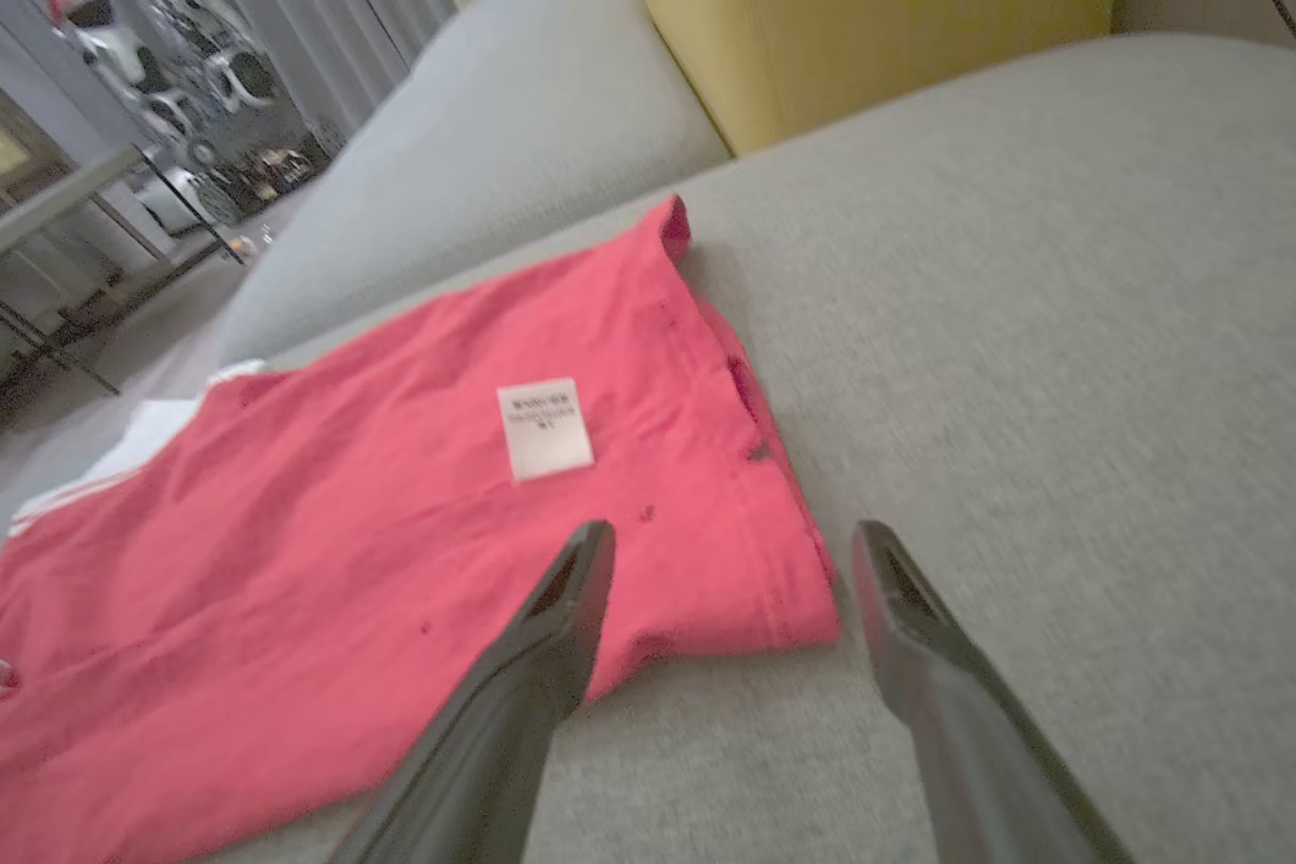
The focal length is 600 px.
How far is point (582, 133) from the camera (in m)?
0.586
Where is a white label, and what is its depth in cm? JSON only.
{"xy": [542, 411], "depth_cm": 20.4}
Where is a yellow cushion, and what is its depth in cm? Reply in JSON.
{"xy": [791, 62], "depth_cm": 45.3}
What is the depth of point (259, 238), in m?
2.296
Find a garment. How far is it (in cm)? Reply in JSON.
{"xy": [242, 612], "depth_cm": 20.2}
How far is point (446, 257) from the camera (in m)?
0.548
